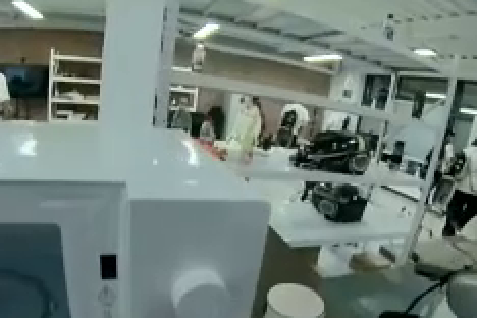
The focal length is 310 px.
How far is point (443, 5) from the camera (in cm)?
265.5
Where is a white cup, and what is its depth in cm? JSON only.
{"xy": [294, 308], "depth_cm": 34.1}
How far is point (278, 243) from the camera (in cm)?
70.1
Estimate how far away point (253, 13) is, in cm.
144.6
